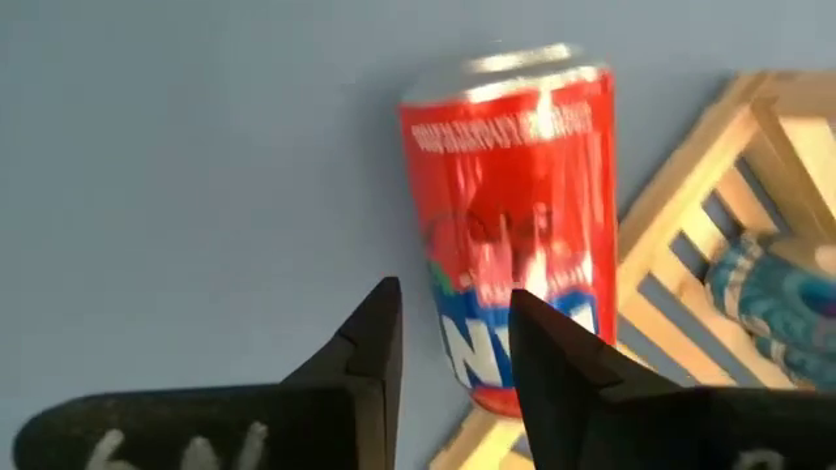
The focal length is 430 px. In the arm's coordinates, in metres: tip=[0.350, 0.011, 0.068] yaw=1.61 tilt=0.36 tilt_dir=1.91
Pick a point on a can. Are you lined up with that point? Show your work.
Can: pixel (515, 248)
Where the gripper would land: (389, 242)
Error right in the picture ≈ 0.023 m
Error up in the picture ≈ 0.010 m
Picture right, in the arm's axes = (cos(yaw), sin(yaw)) = (cos(1.61), sin(1.61)) = (-0.039, 0.999)
Picture up, in the arm's axes = (-sin(yaw), cos(yaw)) = (-0.999, -0.039)
Move = error right · picture right + error up · picture up = 0.023 · (-0.039, 0.999) + 0.010 · (-0.999, -0.039) = (-0.011, 0.023) m
New position = tip + move = (0.350, 0.011) + (-0.011, 0.023) = (0.339, 0.034) m
Length of the move = √((-0.011)² + 0.023²) = 0.025 m
Lined up (within 0.02 m)? 0.025 ≥ 0.02, so no
